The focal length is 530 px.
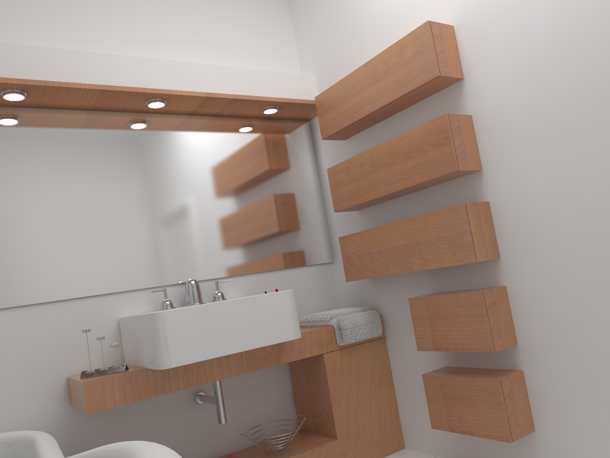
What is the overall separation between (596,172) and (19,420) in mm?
2440

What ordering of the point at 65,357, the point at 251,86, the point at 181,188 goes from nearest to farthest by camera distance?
the point at 65,357 < the point at 181,188 < the point at 251,86

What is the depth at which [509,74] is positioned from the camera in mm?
2121

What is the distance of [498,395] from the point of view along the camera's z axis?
209 centimetres

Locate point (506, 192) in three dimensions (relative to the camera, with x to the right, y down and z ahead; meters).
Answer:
(0.83, -0.15, 2.17)

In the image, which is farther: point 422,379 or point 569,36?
point 422,379

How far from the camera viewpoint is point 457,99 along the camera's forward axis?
92.1 inches

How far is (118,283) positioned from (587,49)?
2.16 m

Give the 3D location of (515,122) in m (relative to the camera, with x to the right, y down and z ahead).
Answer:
(0.84, -0.43, 2.11)

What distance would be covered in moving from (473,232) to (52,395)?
6.25 ft

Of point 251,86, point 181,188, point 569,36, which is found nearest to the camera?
point 569,36

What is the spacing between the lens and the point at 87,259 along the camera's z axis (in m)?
2.43

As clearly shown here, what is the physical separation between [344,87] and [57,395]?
1.97 meters

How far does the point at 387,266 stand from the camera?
256 centimetres

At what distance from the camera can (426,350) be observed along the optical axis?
2.39 m

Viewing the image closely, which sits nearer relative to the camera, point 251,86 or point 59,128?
point 59,128

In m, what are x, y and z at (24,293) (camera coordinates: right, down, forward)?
(-1.20, 0.28, 2.26)

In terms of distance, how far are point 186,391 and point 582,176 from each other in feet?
6.48

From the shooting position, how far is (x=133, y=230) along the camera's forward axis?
2.56 m

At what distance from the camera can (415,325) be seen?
7.98 ft

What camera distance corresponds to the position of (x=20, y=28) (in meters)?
2.45

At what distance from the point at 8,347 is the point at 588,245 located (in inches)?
91.5

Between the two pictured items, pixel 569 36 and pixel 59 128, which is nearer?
pixel 569 36
